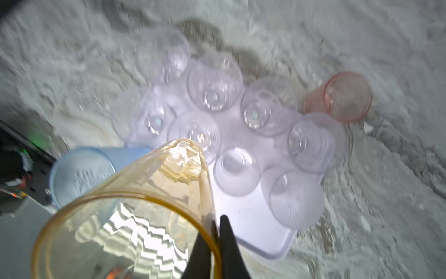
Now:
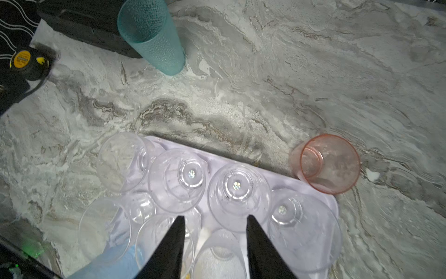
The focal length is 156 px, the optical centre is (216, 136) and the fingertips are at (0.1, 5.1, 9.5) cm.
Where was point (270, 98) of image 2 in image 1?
[300, 43]
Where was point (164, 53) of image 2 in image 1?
out of view
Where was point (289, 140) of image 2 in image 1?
[308, 85]
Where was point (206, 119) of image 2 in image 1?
[236, 49]
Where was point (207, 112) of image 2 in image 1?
[238, 43]
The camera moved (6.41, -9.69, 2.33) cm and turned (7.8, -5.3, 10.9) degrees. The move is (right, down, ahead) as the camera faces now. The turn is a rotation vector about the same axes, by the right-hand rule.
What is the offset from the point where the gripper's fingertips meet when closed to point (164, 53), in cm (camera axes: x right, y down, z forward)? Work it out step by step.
Same point in image 1: out of view, so can't triangulate
Depth by eye ≈ 26.8 cm
Right of the camera ≈ -9.0 cm
Down from the camera ≈ -13.3 cm
From the fingertips = (right, down, depth) − fingertips = (-9.0, -13.3, 26.8) − (0.1, 5.1, 9.5) = (-9.1, -18.4, 17.3) cm
Is that point where the fingertips would close? no
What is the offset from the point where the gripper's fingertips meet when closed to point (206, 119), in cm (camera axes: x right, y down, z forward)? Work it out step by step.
Same point in image 1: (236, 49)
Lens distortion: small, but non-square pixels can throw off triangulation
Depth by eye ≈ 31.5 cm
Right of the camera ≈ -2.1 cm
Down from the camera ≈ -3.3 cm
From the fingertips = (right, down, depth) − fingertips = (-2.1, -3.3, 31.5) − (0.1, 5.1, 9.5) = (-2.2, -8.4, 22.0) cm
Is that point where the fingertips would close? no
